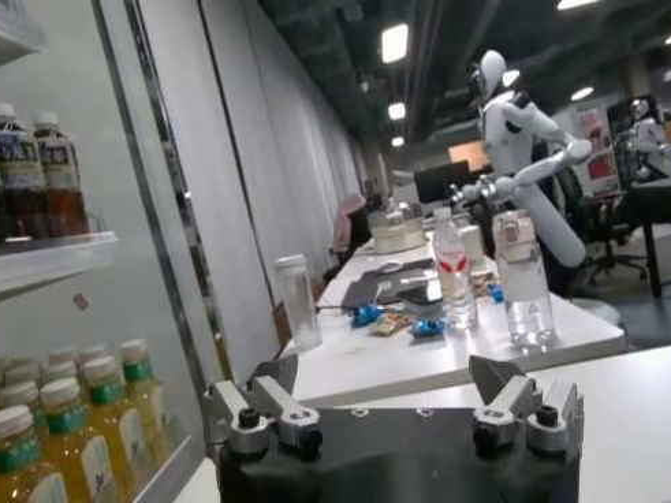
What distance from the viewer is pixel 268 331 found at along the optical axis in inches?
113.64

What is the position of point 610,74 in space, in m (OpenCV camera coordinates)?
(3.259, -2.096, 5.118)

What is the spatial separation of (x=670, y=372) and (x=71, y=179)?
2.730 ft

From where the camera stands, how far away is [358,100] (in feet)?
19.302

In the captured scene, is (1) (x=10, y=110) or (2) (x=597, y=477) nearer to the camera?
(2) (x=597, y=477)

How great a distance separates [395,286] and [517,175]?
987 millimetres

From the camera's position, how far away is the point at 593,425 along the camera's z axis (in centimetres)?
43.8

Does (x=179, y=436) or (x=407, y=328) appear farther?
(x=407, y=328)

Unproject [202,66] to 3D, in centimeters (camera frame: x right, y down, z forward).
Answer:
(-78.7, -110.4, 272.3)

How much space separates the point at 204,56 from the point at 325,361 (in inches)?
98.98

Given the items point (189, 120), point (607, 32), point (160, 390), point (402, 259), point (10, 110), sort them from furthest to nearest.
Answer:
point (607, 32), point (189, 120), point (402, 259), point (160, 390), point (10, 110)

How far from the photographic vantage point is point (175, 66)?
7.849 feet

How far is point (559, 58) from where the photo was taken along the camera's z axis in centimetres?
533.1

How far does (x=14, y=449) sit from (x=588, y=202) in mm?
3605

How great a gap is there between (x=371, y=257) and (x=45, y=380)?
5.176ft

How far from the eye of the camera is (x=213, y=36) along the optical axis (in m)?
2.974

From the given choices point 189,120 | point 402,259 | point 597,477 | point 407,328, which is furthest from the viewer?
point 189,120

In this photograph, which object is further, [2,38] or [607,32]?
[607,32]

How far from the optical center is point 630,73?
5.042 meters

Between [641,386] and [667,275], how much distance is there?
3.178 m

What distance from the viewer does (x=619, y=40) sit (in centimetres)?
505.3

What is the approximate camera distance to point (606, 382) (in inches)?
20.16

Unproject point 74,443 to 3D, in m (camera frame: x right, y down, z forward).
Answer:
(-0.323, 0.238, 0.567)
